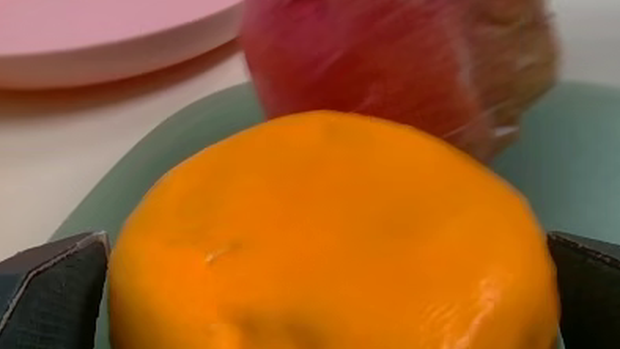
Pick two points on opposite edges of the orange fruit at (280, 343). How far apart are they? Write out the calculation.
Physical span ≈ 5.6 cm
Edge pixels: (112, 343), (557, 343)
Span in the image = 557 - 112 = 445 px
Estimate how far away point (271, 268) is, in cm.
7.5
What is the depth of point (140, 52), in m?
0.221
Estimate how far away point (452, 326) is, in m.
0.066
